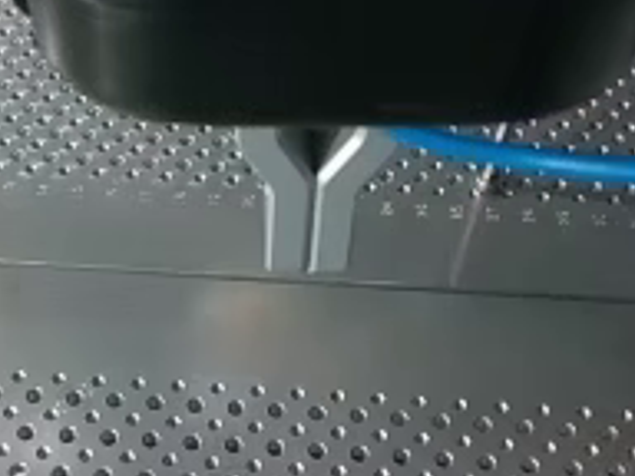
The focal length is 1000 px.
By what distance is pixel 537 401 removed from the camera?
0.511m

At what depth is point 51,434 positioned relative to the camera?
18.70 inches

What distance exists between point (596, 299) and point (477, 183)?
9.6cm

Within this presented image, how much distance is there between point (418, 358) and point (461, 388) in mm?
26

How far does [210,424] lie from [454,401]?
0.121m

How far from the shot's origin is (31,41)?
647 mm

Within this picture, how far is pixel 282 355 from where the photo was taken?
1.687 feet

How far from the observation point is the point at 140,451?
18.65 inches

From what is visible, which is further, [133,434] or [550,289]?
[550,289]

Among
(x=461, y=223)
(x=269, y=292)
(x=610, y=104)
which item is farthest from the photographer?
(x=610, y=104)

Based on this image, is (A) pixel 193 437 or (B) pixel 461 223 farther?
(B) pixel 461 223

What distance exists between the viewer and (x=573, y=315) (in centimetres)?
54.6

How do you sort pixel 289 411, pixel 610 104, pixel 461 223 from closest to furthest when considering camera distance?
pixel 289 411 < pixel 461 223 < pixel 610 104

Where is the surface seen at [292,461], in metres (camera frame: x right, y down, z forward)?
(-0.012, 0.106, 0.479)

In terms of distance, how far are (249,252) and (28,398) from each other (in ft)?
0.468

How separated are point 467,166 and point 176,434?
0.796ft

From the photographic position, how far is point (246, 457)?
1.568 feet

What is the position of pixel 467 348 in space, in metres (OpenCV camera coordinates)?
(0.077, 0.057, 0.527)

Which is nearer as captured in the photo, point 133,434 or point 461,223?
point 133,434

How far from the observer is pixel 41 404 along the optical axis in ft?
1.589

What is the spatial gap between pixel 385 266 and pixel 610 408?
13.3cm

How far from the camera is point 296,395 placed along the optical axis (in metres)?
0.502

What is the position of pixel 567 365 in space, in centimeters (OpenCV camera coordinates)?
(12.6, 6.4, 52.6)
